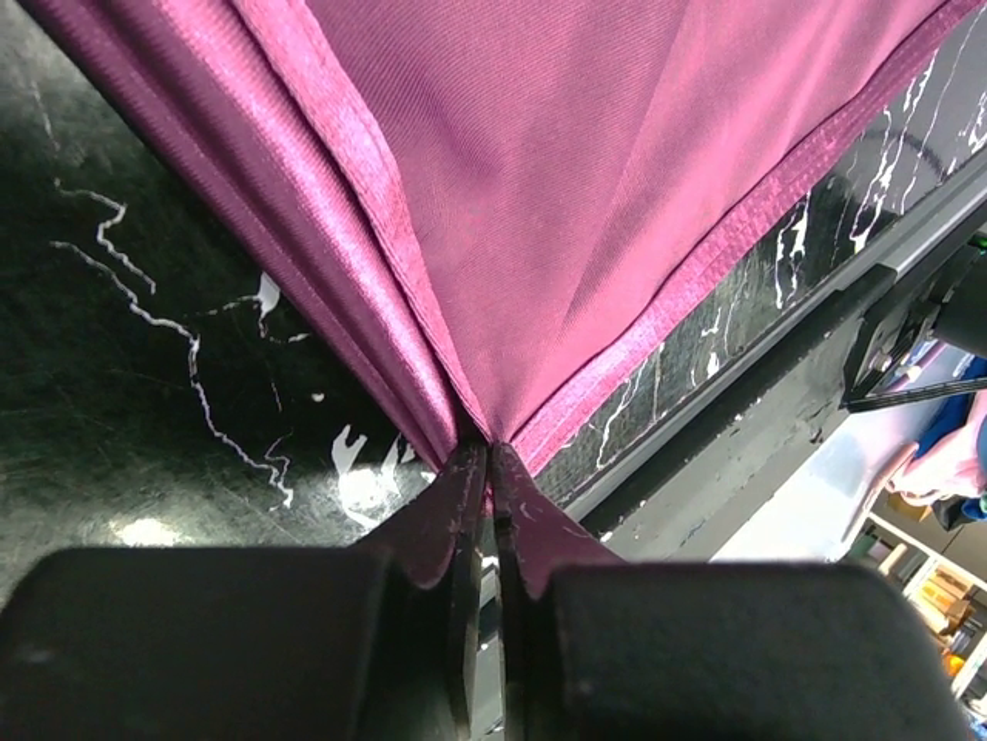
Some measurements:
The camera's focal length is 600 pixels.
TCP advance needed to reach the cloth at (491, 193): 0.8 inches
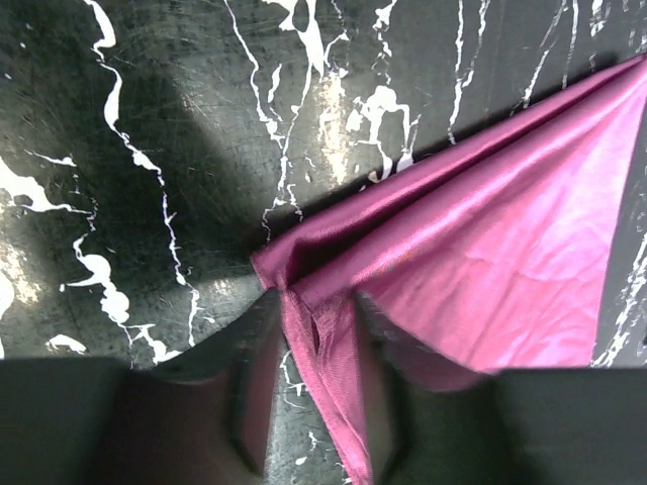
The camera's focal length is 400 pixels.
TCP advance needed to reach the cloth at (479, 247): 2.3 inches
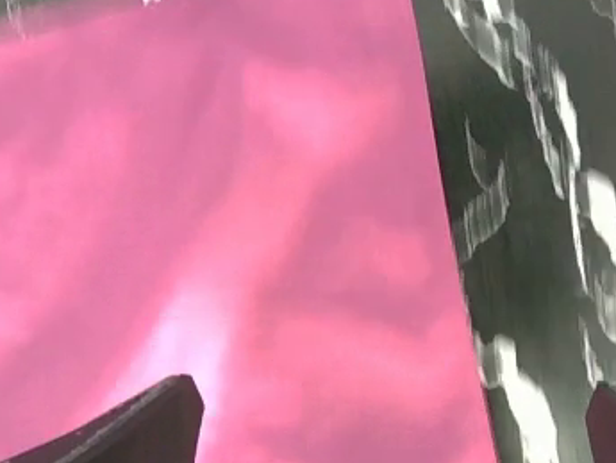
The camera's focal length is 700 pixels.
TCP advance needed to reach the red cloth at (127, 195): 5.3 inches
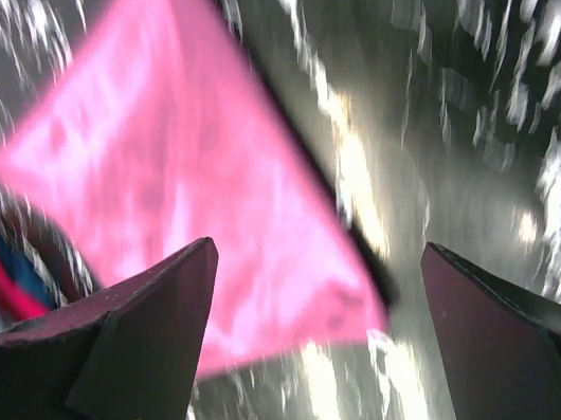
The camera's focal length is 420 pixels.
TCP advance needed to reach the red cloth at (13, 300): 3.8 inches
